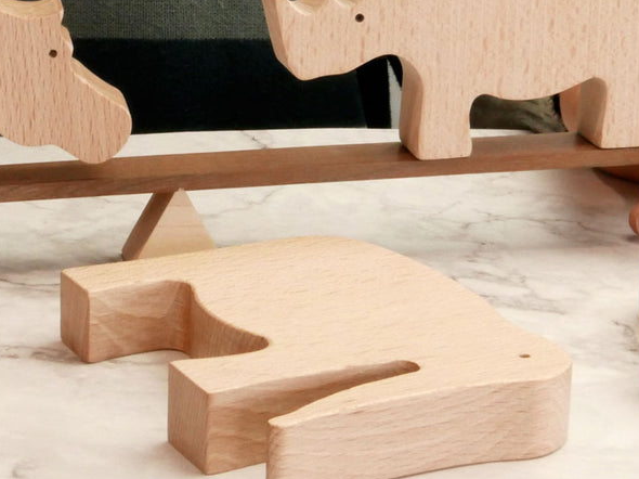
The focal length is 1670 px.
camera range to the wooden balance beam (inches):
20.1
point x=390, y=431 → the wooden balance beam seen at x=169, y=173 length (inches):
5.6
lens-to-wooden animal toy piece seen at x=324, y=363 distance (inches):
16.1
